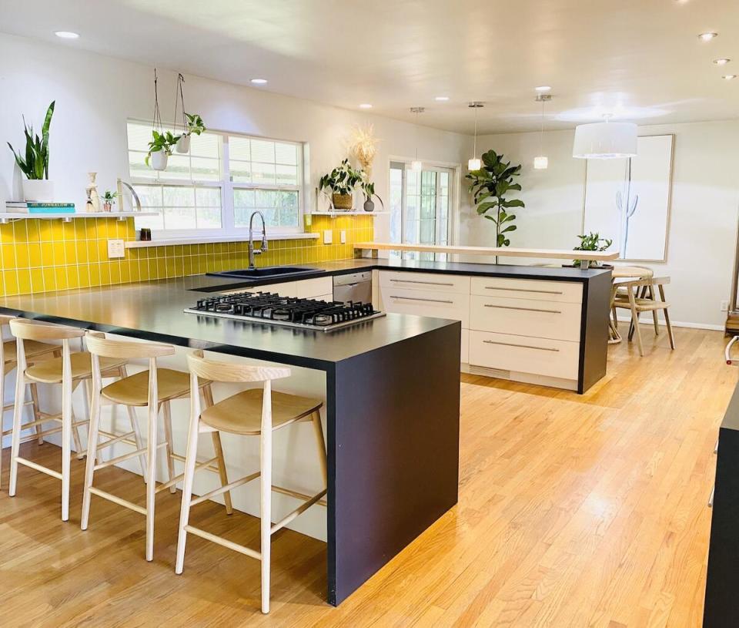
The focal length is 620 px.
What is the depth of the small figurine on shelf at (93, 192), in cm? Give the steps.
Opposite edges: (93, 172), (93, 212)
Real span ≈ 25.1 cm
Span in pixels = 212 − 172 = 40 px
Depth = focal length × real span ÷ span in pixels = 620 × 25.1 ÷ 40 = 389.1 cm
